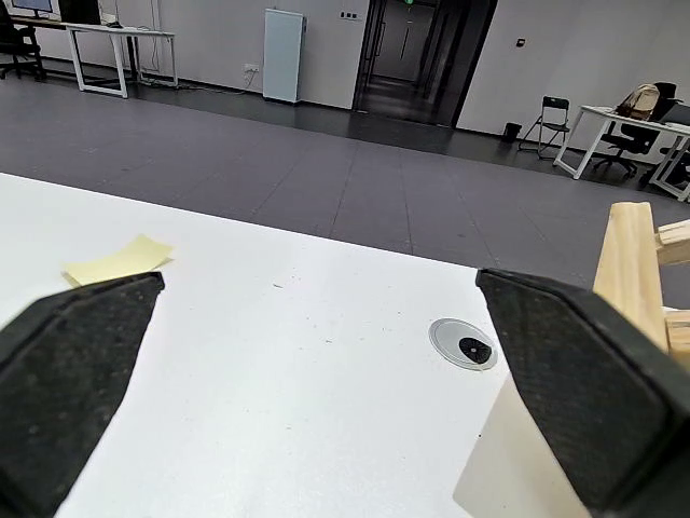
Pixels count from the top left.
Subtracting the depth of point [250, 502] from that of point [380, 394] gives 7.1 cm.
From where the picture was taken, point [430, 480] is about 21.2 cm away.
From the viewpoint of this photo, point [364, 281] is 38.9 cm away.
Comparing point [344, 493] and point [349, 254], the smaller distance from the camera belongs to point [344, 493].
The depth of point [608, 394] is 5.4 cm.
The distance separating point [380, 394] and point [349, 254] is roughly 21.4 cm.
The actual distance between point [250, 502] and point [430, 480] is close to 11.3 cm.
